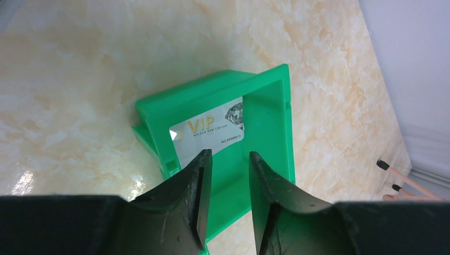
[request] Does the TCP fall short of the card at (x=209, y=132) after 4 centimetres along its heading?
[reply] yes
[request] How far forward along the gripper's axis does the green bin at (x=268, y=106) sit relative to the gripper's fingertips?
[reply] 7.0 centimetres
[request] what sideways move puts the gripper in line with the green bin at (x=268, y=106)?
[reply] 3.6 centimetres right
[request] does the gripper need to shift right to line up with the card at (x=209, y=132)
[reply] no
